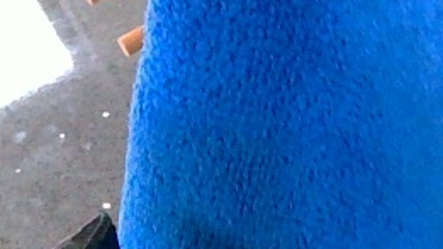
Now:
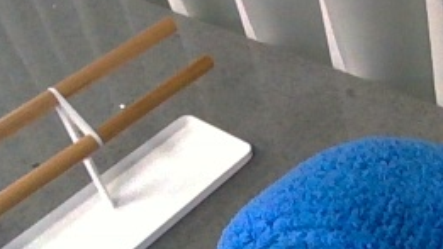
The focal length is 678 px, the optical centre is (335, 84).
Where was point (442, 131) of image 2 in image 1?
out of view
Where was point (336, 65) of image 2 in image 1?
out of view
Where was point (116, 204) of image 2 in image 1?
hidden
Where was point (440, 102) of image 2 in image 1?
out of view
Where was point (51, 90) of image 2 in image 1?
out of view
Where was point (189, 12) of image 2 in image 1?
out of view
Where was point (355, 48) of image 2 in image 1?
out of view
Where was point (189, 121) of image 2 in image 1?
out of view
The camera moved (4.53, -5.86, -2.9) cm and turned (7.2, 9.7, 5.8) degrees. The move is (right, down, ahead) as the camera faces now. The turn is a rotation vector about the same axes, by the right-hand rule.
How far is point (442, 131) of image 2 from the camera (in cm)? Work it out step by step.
Same point in image 1: out of view, so can't triangulate
Estimated depth ≈ 65.3 cm
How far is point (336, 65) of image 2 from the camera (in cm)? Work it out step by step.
Same point in image 1: out of view, so can't triangulate
Estimated depth ≈ 78.2 cm
